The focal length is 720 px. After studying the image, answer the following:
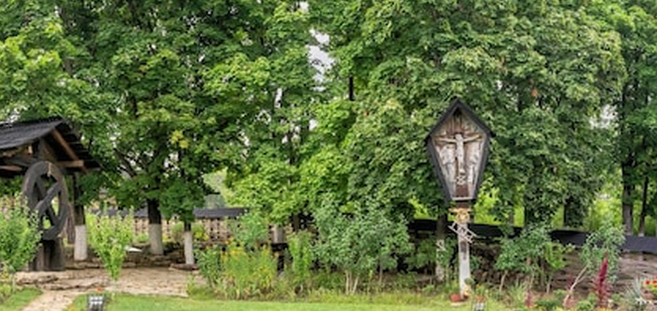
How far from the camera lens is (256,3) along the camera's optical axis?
19.7m

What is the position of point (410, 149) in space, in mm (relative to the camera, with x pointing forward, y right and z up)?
(15175, 1732, 132)

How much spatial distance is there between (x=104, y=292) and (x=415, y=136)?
693 centimetres

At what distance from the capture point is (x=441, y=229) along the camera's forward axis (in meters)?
17.2

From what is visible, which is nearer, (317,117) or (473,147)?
(473,147)

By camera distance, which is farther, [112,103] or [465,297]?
[112,103]

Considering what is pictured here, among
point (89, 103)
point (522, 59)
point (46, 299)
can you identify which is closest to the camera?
point (46, 299)

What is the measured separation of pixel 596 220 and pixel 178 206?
13318 millimetres

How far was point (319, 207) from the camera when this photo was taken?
16976 millimetres

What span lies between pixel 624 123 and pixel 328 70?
892cm

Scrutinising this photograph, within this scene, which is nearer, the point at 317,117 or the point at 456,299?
the point at 456,299

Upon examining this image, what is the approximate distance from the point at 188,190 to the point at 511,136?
350 inches

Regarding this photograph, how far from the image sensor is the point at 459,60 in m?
15.1

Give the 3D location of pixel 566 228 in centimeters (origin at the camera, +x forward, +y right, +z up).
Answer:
(1858, 624, -190)

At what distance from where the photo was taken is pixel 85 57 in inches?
769

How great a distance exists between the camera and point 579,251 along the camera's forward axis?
16812 millimetres

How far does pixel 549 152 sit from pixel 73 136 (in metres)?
10.8

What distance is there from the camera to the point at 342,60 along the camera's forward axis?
1787 centimetres

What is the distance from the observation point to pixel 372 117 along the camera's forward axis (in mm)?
15793

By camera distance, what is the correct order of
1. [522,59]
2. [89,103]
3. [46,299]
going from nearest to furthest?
[46,299], [522,59], [89,103]

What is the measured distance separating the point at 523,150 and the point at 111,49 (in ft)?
37.2

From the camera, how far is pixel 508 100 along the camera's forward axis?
53.2 ft

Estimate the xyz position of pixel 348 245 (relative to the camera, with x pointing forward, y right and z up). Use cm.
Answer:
(1497, 43, -187)
